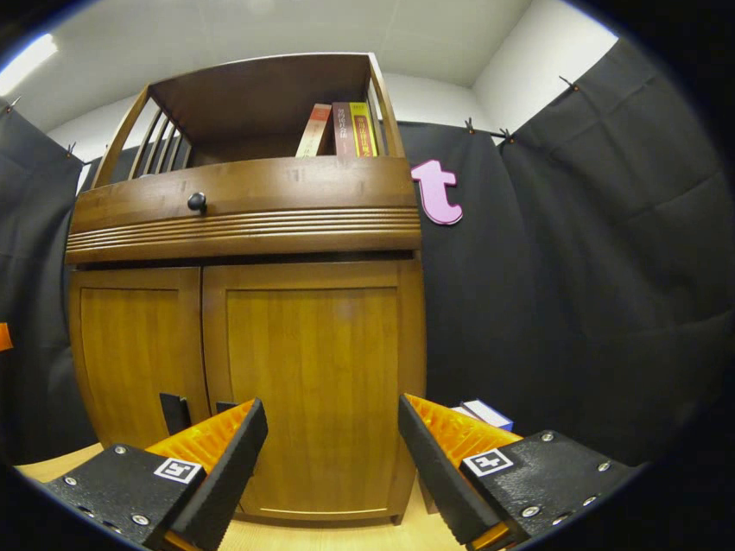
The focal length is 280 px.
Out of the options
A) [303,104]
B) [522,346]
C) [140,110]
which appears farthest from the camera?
[522,346]

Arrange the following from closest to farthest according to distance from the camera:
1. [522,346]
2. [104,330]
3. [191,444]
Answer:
[191,444]
[104,330]
[522,346]

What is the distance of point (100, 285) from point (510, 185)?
4.542 feet

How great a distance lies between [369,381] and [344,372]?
0.035 metres

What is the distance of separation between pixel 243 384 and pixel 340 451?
0.562 feet

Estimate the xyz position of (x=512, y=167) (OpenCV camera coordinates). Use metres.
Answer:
(0.721, -0.574, 1.109)

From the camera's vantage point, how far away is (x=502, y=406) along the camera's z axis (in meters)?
0.847

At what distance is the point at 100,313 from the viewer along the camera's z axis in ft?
0.910

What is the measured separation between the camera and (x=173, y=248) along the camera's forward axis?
295 millimetres

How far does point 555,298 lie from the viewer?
33.71 inches

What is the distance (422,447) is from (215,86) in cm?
90.1

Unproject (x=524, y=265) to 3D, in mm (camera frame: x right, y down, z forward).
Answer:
(622, -40, 963)

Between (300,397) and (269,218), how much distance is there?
0.265m

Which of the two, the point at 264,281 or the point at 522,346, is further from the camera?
the point at 522,346

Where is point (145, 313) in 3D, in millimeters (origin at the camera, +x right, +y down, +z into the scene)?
(-310, 64, 295)

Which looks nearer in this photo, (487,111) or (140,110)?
(140,110)

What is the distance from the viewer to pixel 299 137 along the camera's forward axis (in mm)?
797

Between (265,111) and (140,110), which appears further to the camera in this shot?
(265,111)

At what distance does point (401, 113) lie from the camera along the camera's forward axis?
1860 millimetres

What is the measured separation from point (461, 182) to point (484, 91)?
1902 millimetres

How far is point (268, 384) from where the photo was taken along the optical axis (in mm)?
311

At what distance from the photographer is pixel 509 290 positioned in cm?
92.7

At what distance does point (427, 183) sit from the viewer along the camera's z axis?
952 mm
